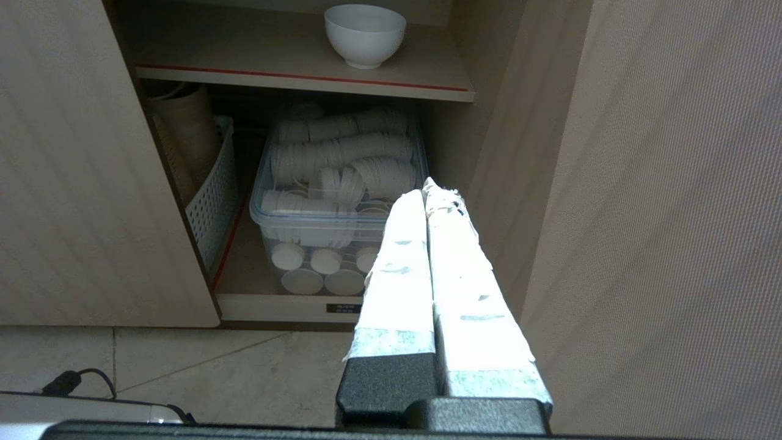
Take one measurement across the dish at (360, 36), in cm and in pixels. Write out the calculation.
True size ≈ 10.4 cm
Endpoints: (327, 36), (404, 36)
Apparent size = 404 - 327 = 77 px
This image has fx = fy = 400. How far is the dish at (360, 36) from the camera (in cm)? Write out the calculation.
Depth = focal length · true size / apparent size = 400 · 10.4 / 77 = 54.0 cm
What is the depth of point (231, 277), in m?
0.804
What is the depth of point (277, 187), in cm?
71.4
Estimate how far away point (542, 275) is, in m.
0.372
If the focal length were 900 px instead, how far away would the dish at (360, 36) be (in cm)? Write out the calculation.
Depth = focal length · true size / apparent size = 900 · 10.4 / 77 = 121.6 cm
